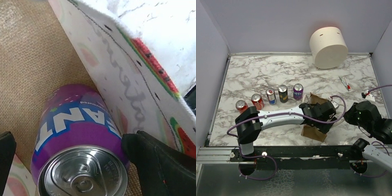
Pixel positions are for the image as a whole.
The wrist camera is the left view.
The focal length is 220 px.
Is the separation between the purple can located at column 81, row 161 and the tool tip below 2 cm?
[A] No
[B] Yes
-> [A]
